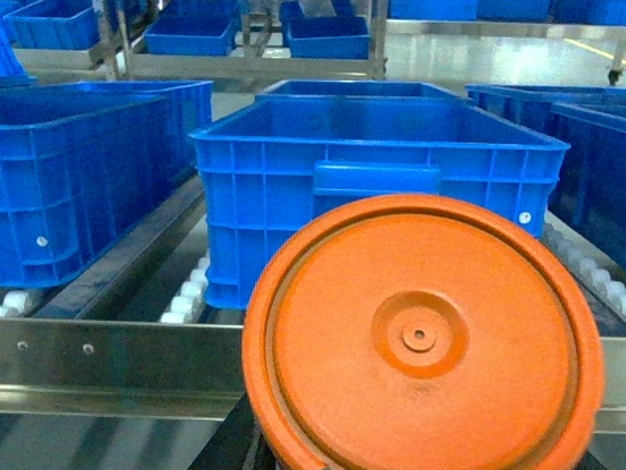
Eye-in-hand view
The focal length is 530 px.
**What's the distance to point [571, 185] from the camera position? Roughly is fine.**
approximately 31 in

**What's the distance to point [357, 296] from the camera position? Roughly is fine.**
approximately 3 in

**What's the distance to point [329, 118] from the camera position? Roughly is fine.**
approximately 33 in

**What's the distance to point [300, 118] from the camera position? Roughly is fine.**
approximately 33 in

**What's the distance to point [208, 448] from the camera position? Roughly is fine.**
approximately 3 in

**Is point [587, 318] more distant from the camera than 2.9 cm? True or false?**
true

